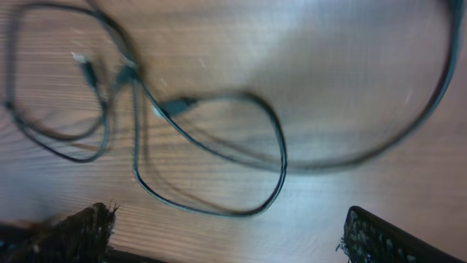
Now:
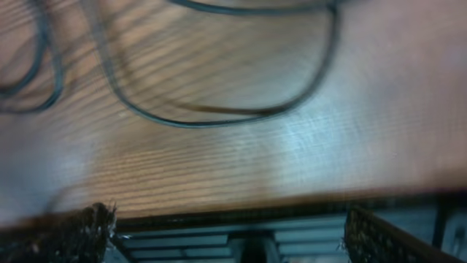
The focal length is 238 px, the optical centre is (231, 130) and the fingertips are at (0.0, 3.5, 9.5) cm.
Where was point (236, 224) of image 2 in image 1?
out of view
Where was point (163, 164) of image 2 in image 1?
[149, 219]
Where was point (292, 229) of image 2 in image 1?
out of view
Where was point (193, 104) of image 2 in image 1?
[182, 190]
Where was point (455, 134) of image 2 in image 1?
out of view
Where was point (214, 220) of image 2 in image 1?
out of view
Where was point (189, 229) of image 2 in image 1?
out of view
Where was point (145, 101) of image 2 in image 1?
[151, 177]
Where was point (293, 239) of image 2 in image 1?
out of view
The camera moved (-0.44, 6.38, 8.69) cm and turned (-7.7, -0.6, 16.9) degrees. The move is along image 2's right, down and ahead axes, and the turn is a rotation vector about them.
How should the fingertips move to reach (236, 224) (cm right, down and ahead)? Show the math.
In image 1: out of view, so can't triangulate
Estimated depth ~ 23.5 cm
Right of the camera = (x - centre x) * depth / focal length = (236 - 231) * 23.5 / 238 = 0.5 cm
Down from the camera = (y - centre y) * depth / focal length = (224 - 130) * 23.5 / 238 = 9.3 cm
From the fingertips = (right, down, depth) - fingertips = (0.5, 9.3, 23.5) - (0.0, 3.5, 9.5) = (0.5, 5.8, 14.0) cm
Between the fingers? no
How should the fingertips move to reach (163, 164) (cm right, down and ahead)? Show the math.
In image 1: (149, 219)
Lens distortion: small
Without the rotation = (149, 219) rotated by (7.7, 0.6, -16.9) degrees = (179, 203)
Parallax in y = 203 - 164 = 39 px
Pixels from centre = 203 - 130 = 73 px
Depth = (focal length * move down - pixels from centre * move ahead) / parallax = (238 * 6.38 - 73 * 8.69) / 39 = (1518.44 - 634.37) / 39 = 884.07 / 39 = 22.7 cm
Right of the camera = (x - centre x) * depth / focal length = (163 - 231) * 22.7 / 238 = -6.5 cm
Down from the camera = (y - centre y) * depth / focal length = (164 - 130) * 22.7 / 238 = 3.2 cm
From the fingertips = (right, down, depth) - fingertips = (-6.5, 3.2, 22.7) - (0.0, 3.5, 9.5) = (-6.5, -0.3, 13.2) cm
Between the fingers? no
